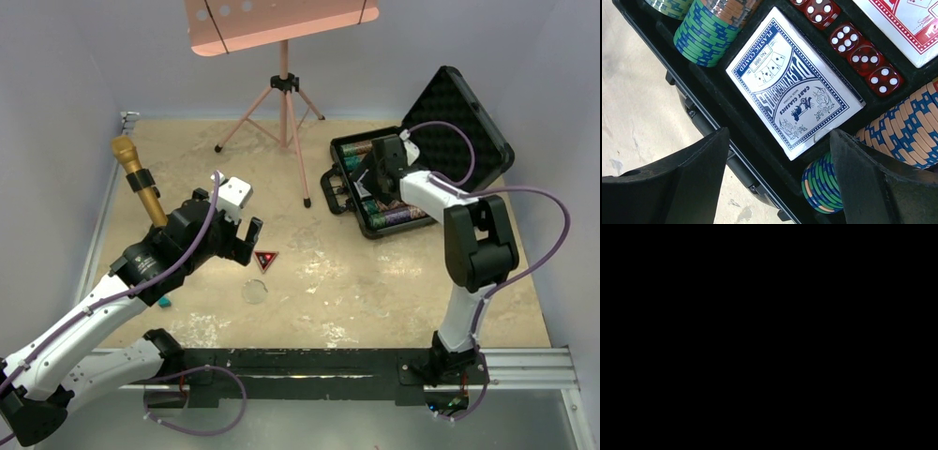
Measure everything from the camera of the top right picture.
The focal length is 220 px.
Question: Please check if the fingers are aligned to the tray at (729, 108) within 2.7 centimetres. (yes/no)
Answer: no

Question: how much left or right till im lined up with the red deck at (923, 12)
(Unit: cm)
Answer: It comes to 7.6 centimetres to the right.

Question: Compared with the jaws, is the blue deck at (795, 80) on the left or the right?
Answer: The blue deck at (795, 80)? right.

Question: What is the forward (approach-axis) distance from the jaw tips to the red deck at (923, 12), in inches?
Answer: 1.1 inches ahead.

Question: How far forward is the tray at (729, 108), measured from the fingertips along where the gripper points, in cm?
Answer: About 3.3 centimetres, forward only.

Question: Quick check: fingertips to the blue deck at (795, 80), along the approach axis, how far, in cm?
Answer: Something like 3.4 centimetres.

